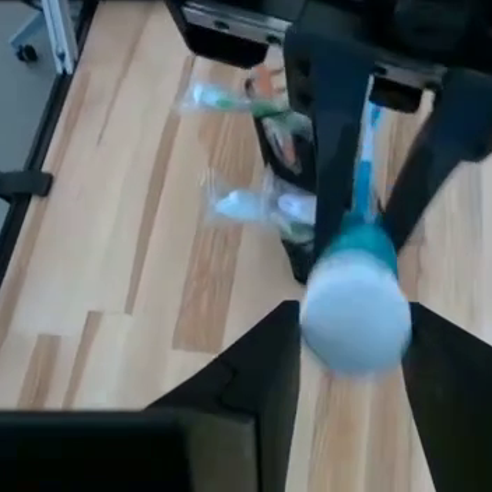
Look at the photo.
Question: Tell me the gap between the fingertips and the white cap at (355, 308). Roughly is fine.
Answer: 2 centimeters

